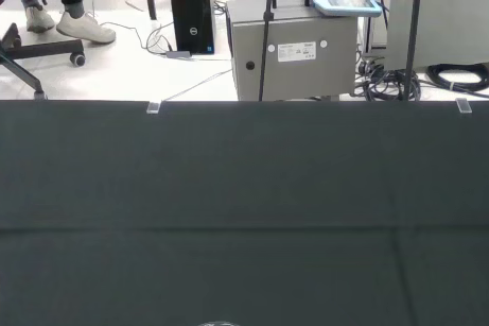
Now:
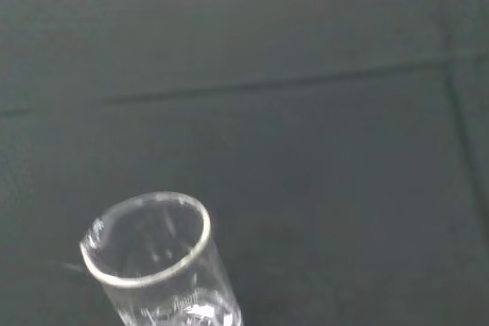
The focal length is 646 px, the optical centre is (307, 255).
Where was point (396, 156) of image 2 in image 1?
[360, 297]
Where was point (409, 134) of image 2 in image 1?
[369, 281]
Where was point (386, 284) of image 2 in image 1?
out of view
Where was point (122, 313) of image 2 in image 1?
out of view
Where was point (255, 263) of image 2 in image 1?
out of view
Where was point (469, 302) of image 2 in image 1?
out of view
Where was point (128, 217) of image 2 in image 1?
out of view
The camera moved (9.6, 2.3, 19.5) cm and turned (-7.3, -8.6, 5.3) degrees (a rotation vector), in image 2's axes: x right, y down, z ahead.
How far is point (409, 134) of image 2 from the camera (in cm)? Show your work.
Match in image 1: (369, 281)
Lens distortion: small
Corrected for the turn = (369, 281) rotated by (7.3, 8.6, -5.3) degrees = (468, 187)
Parallax in x = 468 − 409 = 59 px
Pixels from centre = 468 − 307 = 161 px
Depth = (focal length × move right − pixels from centre × move ahead) ÷ parallax = (646 × 9.6 − 161 × 19.5) ÷ 59 = (6201.6 − 3139.5) ÷ 59 = 3062.1 ÷ 59 = 51.9 cm
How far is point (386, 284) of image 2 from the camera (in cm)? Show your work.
Match in image 1: out of view, so can't triangulate
Depth by eye ≈ 42.7 cm
